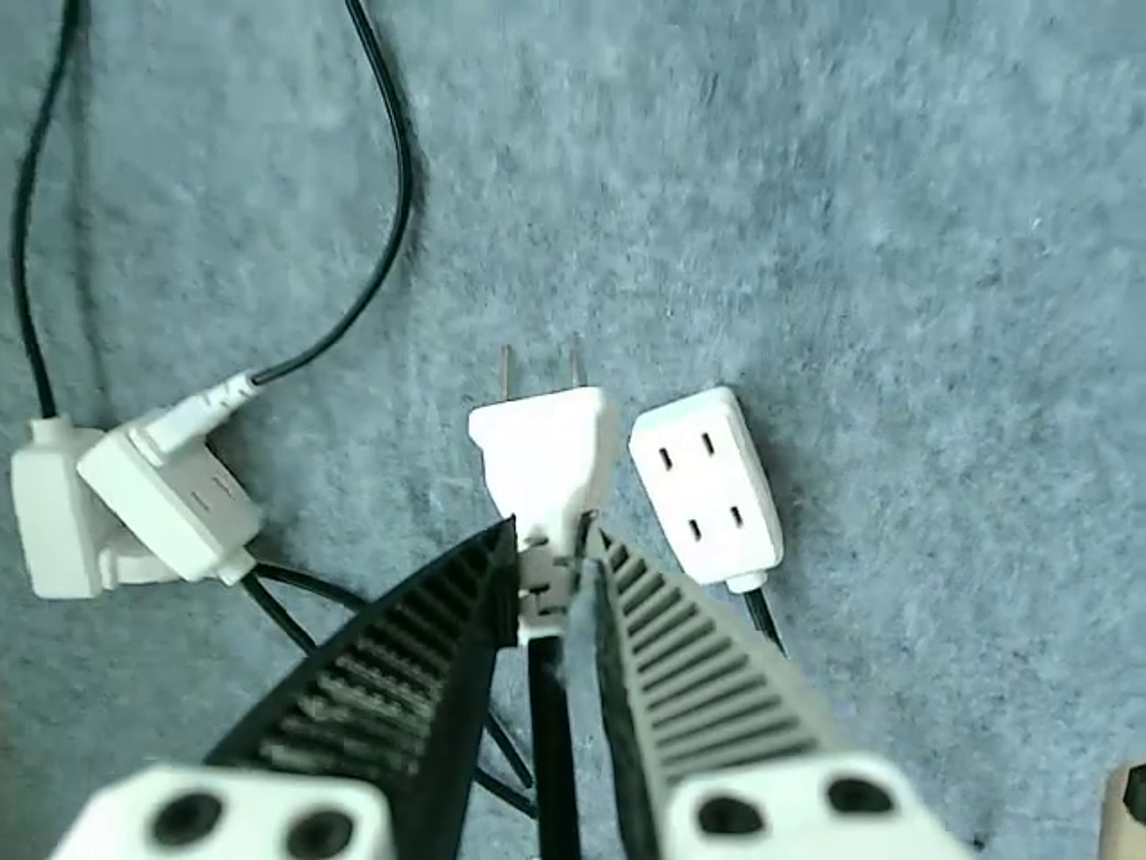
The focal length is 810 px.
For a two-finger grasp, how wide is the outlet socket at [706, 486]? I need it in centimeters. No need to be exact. 3 cm
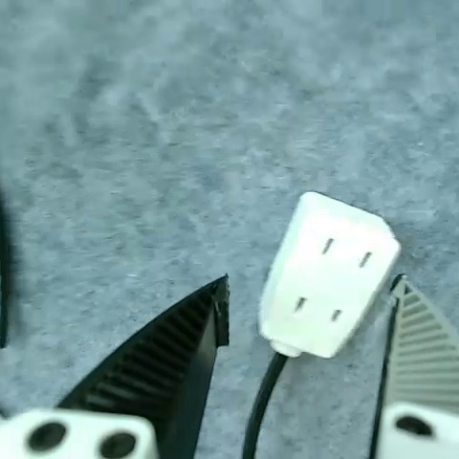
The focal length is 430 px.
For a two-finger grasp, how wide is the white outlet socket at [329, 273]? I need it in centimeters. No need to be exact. 3 cm
